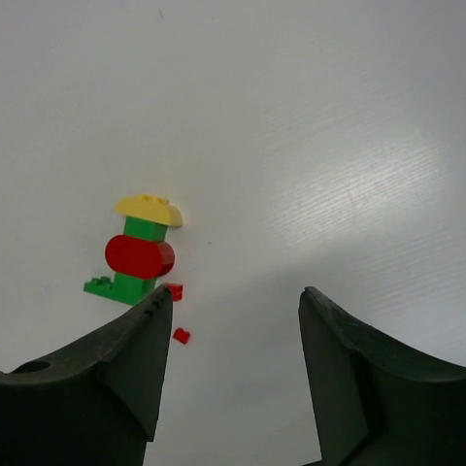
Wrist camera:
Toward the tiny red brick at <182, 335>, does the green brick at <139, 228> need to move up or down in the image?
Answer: down
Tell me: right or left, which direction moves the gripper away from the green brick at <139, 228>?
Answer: right
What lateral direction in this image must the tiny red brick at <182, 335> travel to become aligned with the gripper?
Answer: right
